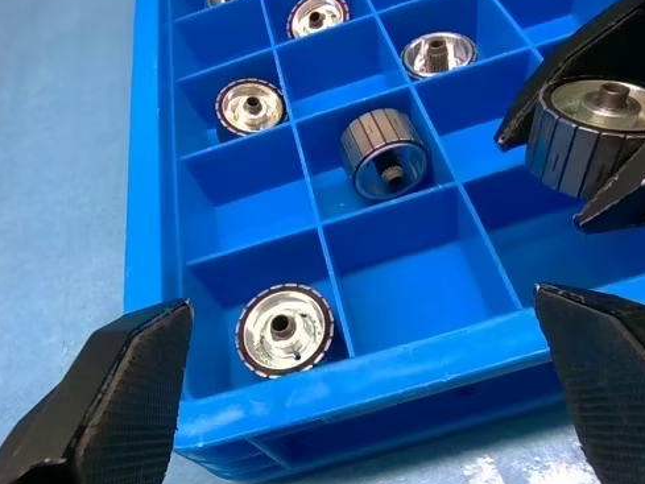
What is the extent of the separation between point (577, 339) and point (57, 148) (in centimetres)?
36.9

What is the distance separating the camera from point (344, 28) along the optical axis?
26.6cm

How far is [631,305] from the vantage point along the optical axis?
3.26 inches

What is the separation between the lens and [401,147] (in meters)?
0.22

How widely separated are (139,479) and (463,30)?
0.847ft

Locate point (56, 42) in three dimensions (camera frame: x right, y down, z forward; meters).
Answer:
(-0.228, -0.171, 0.435)

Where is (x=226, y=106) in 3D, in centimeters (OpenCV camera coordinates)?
(-4.9, -6.9, 26.3)

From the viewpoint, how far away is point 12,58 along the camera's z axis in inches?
17.32

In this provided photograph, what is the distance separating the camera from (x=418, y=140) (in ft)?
0.73

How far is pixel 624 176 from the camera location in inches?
5.52

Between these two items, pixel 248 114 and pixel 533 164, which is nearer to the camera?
pixel 533 164

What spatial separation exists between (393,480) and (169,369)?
130 mm

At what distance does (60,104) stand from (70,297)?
18.0 cm

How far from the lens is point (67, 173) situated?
0.35m

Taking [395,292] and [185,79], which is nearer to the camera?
[395,292]

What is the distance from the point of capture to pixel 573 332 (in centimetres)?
9.2

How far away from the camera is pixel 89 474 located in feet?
0.20

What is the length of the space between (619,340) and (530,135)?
4.26 inches

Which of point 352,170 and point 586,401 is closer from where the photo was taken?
point 586,401

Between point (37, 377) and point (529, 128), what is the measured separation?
0.844 feet

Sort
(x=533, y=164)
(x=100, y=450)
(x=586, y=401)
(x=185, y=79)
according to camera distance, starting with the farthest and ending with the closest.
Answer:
(x=185, y=79)
(x=533, y=164)
(x=586, y=401)
(x=100, y=450)

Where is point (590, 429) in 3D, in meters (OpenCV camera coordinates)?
(0.044, 0.031, 0.087)

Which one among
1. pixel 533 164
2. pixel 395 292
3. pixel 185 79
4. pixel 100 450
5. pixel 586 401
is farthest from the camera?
pixel 185 79
